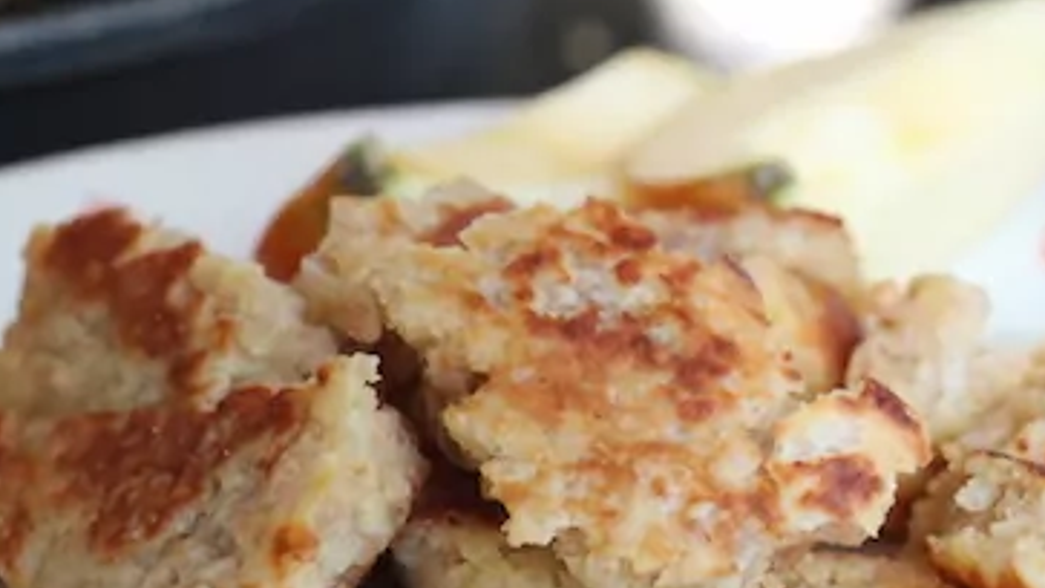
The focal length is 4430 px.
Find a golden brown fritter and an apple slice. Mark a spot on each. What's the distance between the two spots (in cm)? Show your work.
Golden brown fritter: at (631, 407), depth ≈ 45.3 cm
Apple slice: at (905, 125), depth ≈ 56.2 cm
Offset in the image plane ≈ 5.2 cm
Depth offset = 56.2 - 45.3 = 10.9 cm
Straight-line distance = √(offset in the image plane² + depth offset²) = √(5.2² + 10.9²) = 12.1 cm
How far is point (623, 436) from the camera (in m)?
0.451
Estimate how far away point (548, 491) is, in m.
0.448
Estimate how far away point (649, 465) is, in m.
0.449
